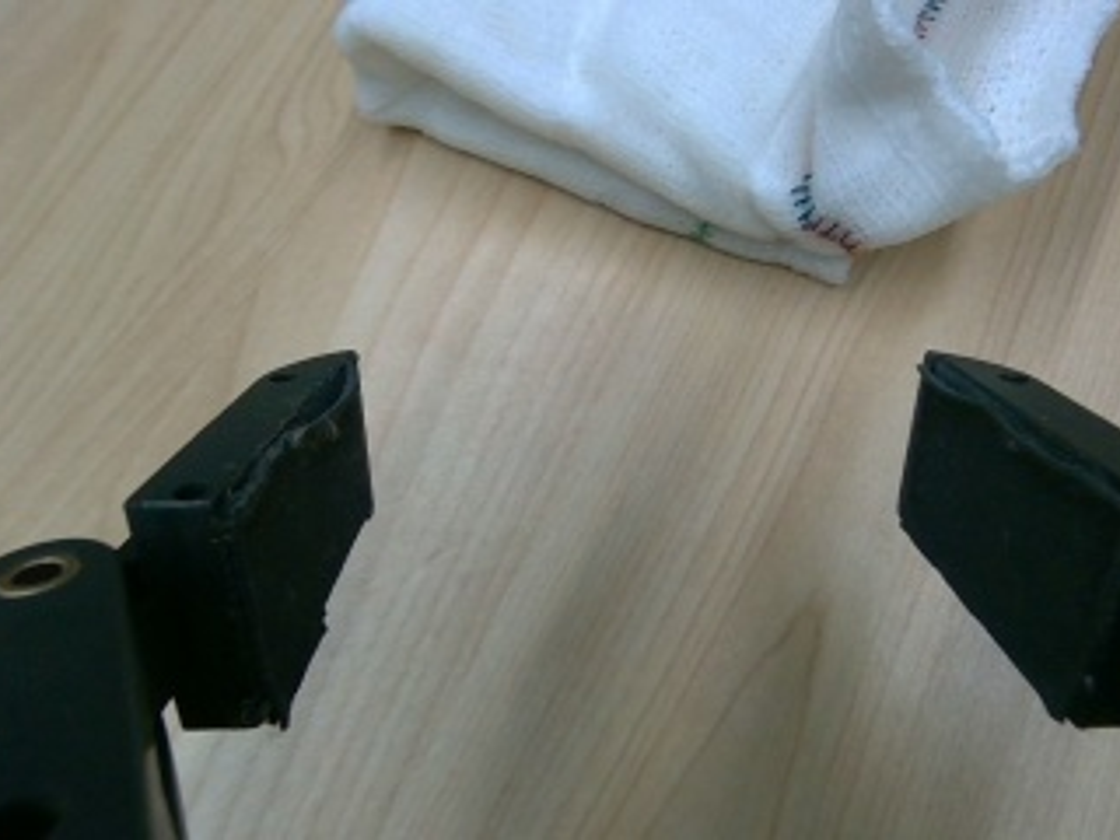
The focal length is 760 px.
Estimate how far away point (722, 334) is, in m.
0.150
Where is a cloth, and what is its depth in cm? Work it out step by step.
Position in the image: (719, 106)
Edges: (442, 141), (1076, 141)
Size in pixels = 1076 - 442 = 634 px
Physical size ≈ 12.4 cm
Depth = focal length * physical size / size in pixels = 760 * 12.4 / 634 = 14.9 cm
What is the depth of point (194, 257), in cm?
17.8
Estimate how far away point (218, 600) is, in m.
0.070
